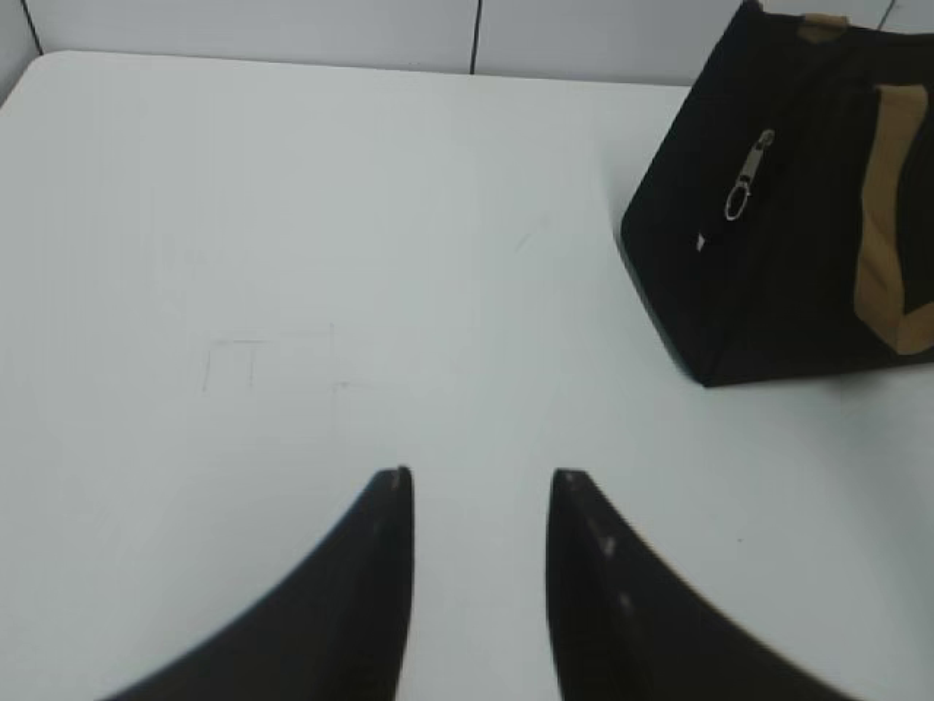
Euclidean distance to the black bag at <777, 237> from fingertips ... 325 mm
